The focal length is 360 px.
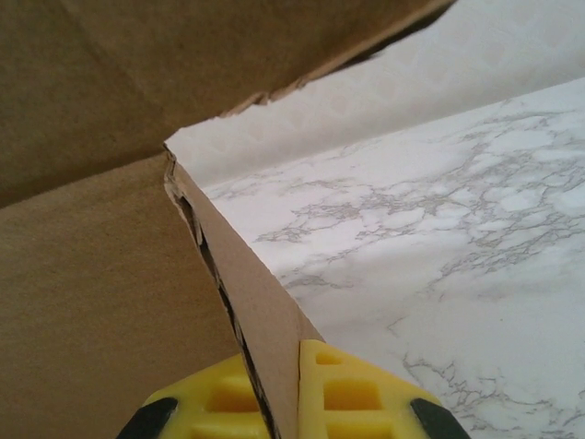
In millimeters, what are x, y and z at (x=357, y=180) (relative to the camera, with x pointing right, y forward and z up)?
(75, 419, 45)

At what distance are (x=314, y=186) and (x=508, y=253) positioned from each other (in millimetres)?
234

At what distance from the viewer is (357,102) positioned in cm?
49.1

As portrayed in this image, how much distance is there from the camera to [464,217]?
0.31 meters

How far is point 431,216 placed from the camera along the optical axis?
1.064 feet

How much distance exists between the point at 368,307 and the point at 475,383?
0.287 ft

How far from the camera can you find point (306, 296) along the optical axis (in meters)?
0.30

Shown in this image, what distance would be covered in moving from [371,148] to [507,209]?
0.21 metres

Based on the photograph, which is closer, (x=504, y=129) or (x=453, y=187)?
(x=453, y=187)

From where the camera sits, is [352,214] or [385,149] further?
[385,149]

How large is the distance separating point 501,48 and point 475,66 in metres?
0.03

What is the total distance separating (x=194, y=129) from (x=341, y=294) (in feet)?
1.22

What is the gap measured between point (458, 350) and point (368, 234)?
13.8 centimetres

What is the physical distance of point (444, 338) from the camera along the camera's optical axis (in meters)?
0.23

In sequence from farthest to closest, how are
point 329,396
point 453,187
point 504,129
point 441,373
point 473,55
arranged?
point 473,55 → point 504,129 → point 453,187 → point 441,373 → point 329,396

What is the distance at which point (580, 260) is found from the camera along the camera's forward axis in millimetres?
237

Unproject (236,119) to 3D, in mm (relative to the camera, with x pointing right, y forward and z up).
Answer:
(-82, 528, 145)

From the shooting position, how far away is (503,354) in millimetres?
208

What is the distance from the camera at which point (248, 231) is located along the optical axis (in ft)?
1.38

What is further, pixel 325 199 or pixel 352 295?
pixel 325 199

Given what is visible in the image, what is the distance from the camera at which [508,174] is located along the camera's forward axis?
1.084ft

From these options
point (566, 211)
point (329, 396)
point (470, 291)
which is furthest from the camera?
point (566, 211)

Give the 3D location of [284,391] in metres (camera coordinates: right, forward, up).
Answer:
(-0.001, 0.064, -0.031)
